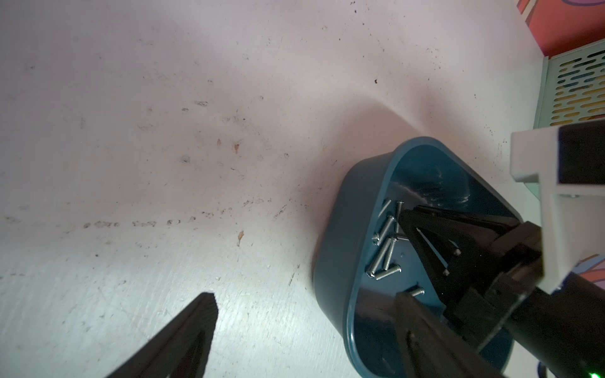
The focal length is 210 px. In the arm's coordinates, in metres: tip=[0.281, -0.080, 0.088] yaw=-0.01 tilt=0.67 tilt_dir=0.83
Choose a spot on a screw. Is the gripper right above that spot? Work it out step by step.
Screw: pixel (395, 268)
Spot straight below the gripper: (256, 257)
Error right in the image ≈ 0.151 m
Error up in the image ≈ -0.031 m
Image right, in the arm's axes = (cos(yaw), sin(yaw)) = (cos(-0.01), sin(-0.01)) = (1.000, -0.010)
Image up, in the arm's axes = (-sin(yaw), cos(yaw)) = (0.010, 1.000)
Move = error right × image right + error up × image up = 0.151 × (1.000, -0.010) + (-0.031) × (0.010, 1.000) = (0.151, -0.033) m
Target = tip + move = (0.281, -0.080) + (0.151, -0.033) = (0.432, -0.113) m
Length of the move = √(0.151² + (-0.033)²) = 0.155 m
Lined up (within 0.02 m)? 0.155 ≥ 0.02, so no
